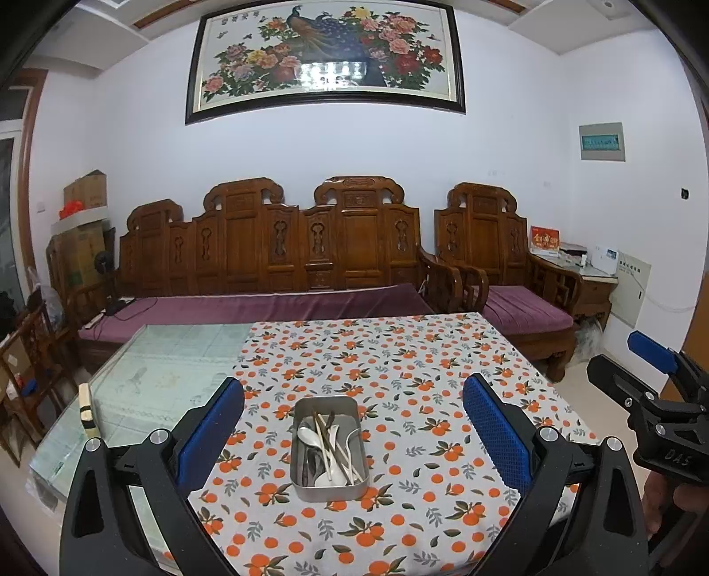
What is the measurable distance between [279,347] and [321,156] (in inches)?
46.46

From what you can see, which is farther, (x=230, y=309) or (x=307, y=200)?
(x=307, y=200)

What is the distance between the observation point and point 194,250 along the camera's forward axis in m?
1.486

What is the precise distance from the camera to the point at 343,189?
58.31 inches

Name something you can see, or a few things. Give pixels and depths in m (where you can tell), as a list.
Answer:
- dark band (85,408)
- purple cushion (266,306): 1.341 m
- rectangular stainless-steel tray (328,487): 0.330 m
- worktop (159,381): 0.599 m

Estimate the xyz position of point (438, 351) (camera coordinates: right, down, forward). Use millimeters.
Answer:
(244, 145, 756)

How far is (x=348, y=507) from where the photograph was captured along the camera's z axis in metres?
0.340

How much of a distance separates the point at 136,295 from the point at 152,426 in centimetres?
152.7

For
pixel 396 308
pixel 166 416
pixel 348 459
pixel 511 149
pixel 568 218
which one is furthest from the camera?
pixel 568 218

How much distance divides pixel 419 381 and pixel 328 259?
1052 mm

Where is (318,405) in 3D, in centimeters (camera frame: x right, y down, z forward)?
(-7.1, 21.2, 52.4)

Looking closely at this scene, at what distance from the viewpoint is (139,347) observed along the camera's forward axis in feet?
2.441

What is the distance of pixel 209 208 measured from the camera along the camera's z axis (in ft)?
4.760

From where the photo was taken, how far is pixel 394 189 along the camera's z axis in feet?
4.890

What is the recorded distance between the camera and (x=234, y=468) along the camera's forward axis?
0.391 metres

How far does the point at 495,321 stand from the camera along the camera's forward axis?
3.621 ft

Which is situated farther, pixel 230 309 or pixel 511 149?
pixel 511 149

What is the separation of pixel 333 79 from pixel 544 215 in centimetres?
169.8
